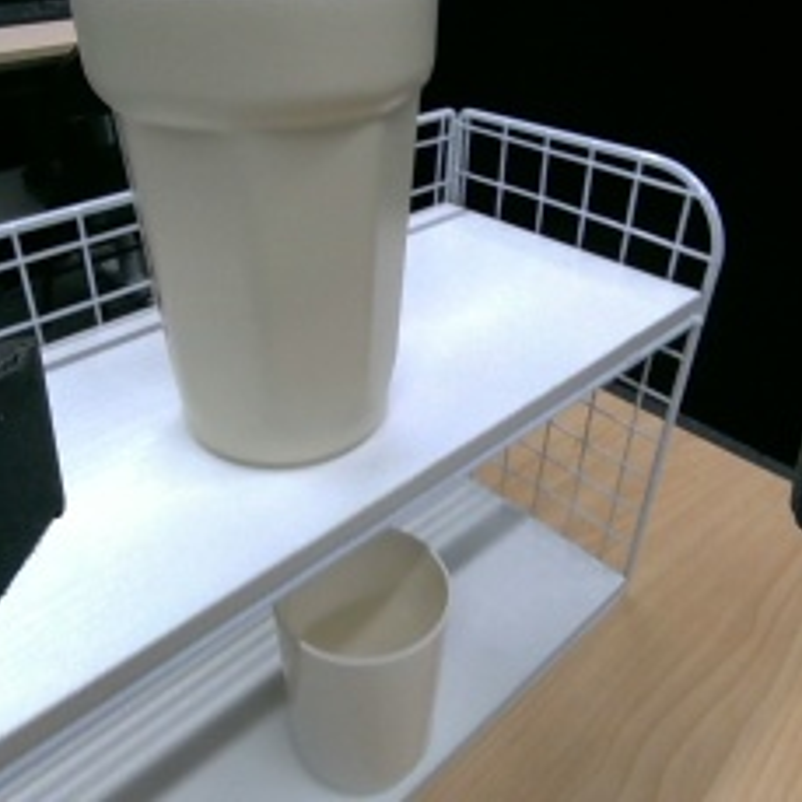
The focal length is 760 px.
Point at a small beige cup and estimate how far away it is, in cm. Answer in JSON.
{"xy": [362, 618], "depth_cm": 35.2}
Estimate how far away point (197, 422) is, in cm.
23.6
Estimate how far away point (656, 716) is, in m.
0.39
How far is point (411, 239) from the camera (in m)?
0.38
